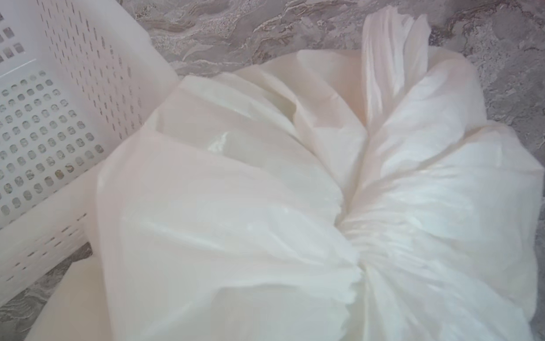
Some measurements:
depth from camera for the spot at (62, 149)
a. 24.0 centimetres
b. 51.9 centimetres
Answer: a.
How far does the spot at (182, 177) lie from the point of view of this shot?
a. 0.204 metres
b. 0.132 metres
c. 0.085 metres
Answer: c.
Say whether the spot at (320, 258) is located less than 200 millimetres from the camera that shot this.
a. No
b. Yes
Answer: b.
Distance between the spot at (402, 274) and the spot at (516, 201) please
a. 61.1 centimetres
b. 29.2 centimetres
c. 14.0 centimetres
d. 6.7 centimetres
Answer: d.
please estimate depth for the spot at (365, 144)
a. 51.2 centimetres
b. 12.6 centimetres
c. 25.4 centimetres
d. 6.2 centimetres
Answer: b.
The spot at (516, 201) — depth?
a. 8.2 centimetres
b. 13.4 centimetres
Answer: b.
